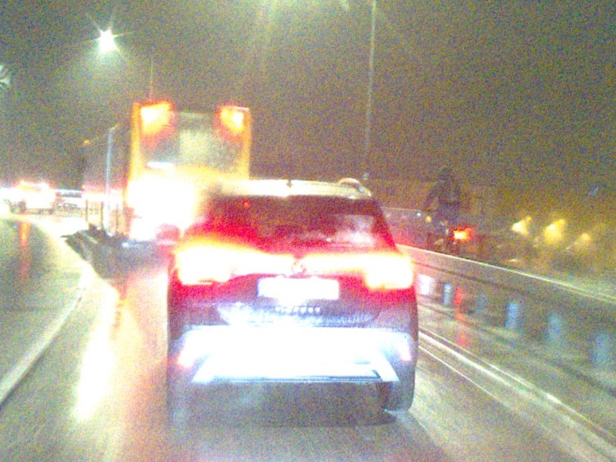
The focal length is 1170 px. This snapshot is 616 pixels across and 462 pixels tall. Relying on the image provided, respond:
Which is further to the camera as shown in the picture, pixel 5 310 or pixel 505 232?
pixel 505 232

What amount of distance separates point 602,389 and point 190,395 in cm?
322

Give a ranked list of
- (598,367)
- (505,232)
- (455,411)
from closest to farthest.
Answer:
(455,411) < (598,367) < (505,232)

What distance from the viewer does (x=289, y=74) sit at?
7.07 metres

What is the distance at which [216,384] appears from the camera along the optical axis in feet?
22.9

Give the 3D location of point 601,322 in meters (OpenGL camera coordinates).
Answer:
(2.25, -0.67, -9.06)

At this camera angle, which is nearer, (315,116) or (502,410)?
(315,116)

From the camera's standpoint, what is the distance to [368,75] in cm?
711

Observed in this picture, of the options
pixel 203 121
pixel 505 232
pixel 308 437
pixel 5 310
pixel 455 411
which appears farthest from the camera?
pixel 203 121

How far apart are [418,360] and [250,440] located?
1.12 metres

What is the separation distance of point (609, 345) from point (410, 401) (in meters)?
3.13

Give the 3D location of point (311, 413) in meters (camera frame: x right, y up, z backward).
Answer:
(0.02, -1.02, -6.90)

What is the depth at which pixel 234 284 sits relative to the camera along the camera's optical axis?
7.04 metres

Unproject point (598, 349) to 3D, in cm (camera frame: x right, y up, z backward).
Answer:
(241, -93, -978)

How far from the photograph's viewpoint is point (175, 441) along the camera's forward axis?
22.4 feet

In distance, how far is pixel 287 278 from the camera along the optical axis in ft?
23.3

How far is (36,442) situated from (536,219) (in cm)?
1377

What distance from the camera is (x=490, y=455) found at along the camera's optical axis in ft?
22.2

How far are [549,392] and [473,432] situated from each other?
1579 millimetres

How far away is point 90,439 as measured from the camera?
23.2ft

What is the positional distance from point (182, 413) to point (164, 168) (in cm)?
1623

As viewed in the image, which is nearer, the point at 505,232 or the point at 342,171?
the point at 342,171

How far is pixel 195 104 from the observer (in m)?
22.9
